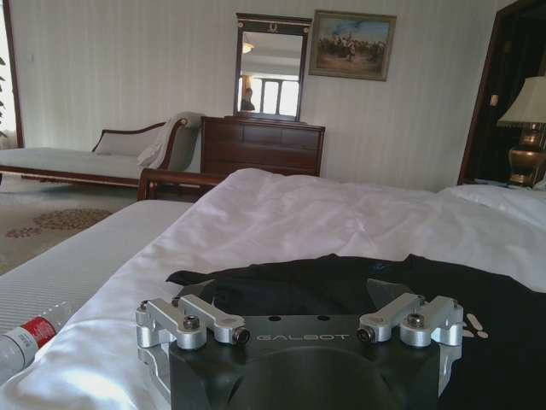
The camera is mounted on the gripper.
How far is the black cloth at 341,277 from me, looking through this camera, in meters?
0.62
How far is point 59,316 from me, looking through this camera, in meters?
0.61
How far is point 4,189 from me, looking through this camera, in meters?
3.27
